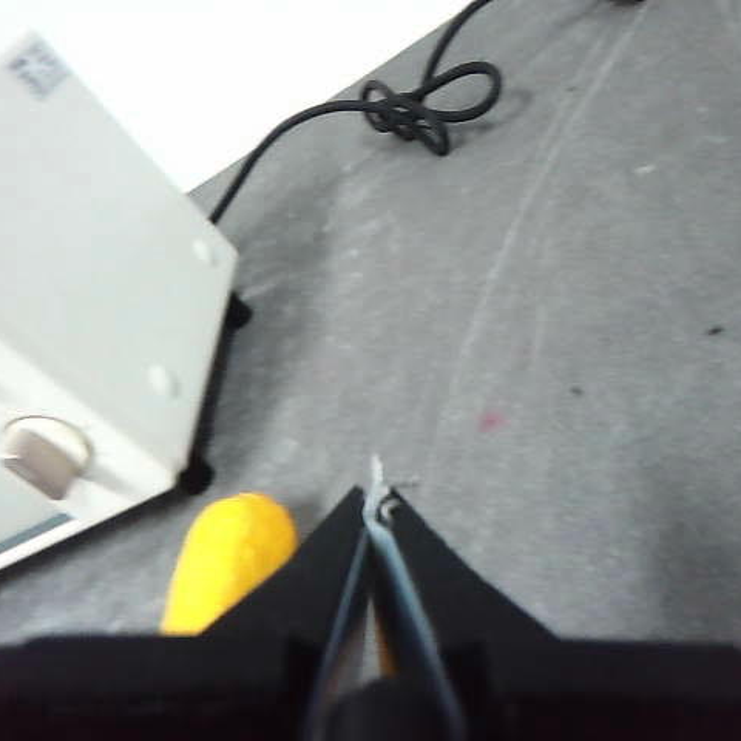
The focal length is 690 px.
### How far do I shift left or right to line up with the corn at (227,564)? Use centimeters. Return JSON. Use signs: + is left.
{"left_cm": 5.5}

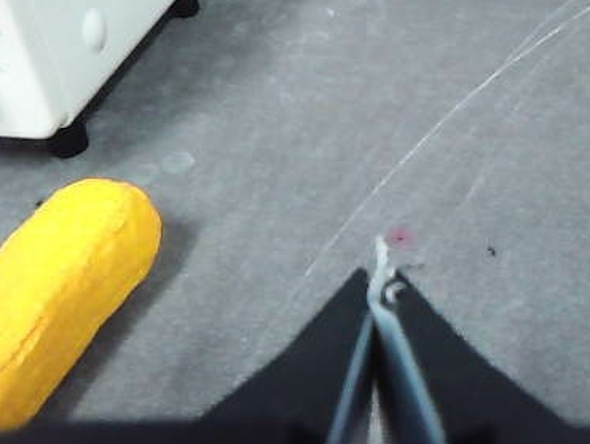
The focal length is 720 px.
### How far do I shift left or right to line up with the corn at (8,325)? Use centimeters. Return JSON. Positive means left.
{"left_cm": 11.1}

